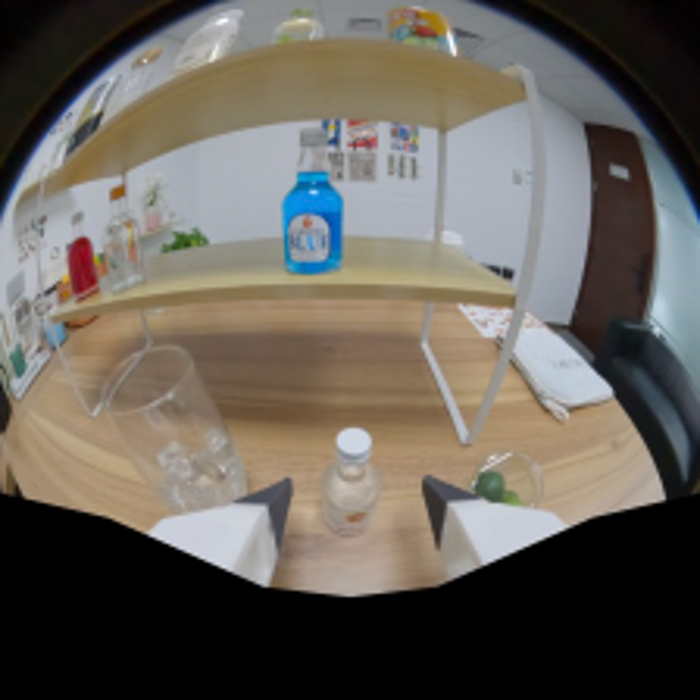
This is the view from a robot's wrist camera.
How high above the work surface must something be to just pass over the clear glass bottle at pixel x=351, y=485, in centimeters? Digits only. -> 10.0
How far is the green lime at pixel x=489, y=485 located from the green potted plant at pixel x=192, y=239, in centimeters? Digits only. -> 153.0
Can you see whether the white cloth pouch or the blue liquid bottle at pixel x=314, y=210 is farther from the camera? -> white cloth pouch
